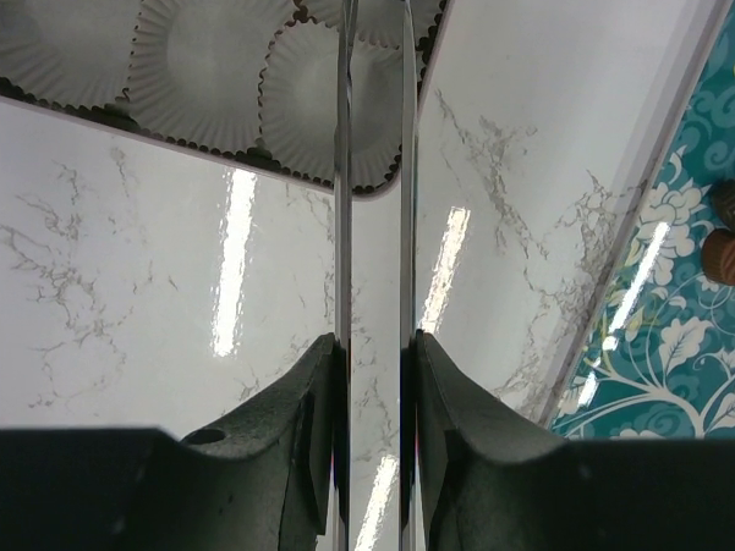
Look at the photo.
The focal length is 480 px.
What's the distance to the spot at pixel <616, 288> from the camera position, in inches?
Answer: 11.7
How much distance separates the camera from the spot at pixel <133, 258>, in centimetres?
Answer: 26.8
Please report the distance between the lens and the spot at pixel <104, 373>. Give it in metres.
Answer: 0.292
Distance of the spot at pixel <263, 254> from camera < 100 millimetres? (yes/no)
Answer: No
